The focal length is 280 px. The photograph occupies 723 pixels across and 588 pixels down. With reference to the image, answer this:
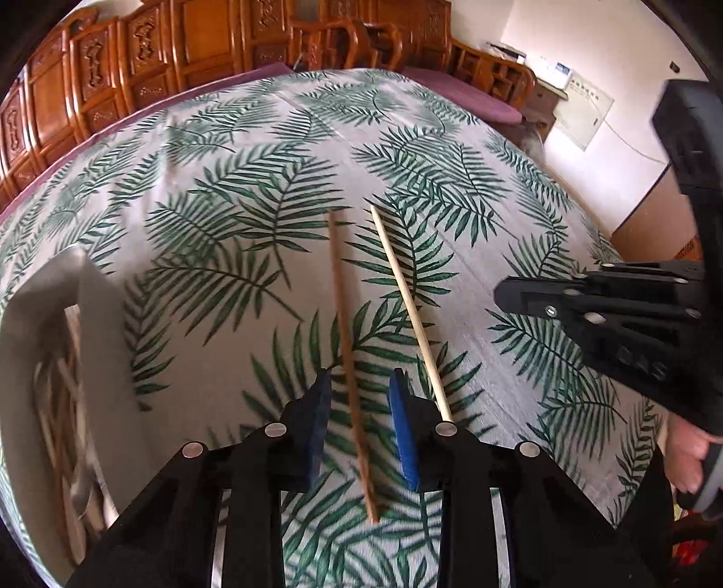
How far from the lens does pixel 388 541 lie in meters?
0.11

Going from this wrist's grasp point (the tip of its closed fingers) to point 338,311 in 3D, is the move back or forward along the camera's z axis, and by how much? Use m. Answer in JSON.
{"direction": "forward", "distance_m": 0.035}

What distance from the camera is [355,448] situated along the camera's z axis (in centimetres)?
13.0

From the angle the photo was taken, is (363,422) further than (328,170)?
No

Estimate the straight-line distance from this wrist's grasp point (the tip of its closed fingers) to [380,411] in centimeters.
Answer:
2.5

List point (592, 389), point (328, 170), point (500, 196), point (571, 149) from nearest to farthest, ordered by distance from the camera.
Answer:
point (592, 389) → point (328, 170) → point (500, 196) → point (571, 149)

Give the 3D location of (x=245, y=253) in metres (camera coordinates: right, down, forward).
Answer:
(-0.079, -0.037, 0.177)

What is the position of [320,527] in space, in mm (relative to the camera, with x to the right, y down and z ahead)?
(-21, 110, 106)

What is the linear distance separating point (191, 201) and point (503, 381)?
27.8 cm

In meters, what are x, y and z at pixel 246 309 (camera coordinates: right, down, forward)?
(-0.069, 0.001, 0.158)

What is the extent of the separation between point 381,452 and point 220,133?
14.22 inches

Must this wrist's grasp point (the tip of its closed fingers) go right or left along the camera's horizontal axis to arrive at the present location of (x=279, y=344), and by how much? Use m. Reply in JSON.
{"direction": "left", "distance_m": 0.046}

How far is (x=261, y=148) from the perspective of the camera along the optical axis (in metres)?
0.24

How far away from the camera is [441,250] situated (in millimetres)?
201

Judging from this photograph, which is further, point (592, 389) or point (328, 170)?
point (328, 170)

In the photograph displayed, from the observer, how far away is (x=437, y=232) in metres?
0.21

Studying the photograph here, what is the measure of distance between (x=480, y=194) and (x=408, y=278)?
0.15m

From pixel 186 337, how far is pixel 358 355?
0.342ft

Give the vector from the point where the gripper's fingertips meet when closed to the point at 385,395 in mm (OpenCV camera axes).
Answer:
(13, 12, 15)

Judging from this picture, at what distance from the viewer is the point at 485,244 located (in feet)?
0.70

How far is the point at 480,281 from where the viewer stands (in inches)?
7.59

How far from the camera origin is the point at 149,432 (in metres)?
0.11

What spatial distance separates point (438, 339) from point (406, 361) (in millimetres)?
26

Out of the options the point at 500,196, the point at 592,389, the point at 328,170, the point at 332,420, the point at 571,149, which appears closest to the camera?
the point at 332,420

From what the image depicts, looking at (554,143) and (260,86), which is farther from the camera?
(554,143)

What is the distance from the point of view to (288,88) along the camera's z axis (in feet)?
1.14

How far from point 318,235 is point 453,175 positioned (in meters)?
0.17
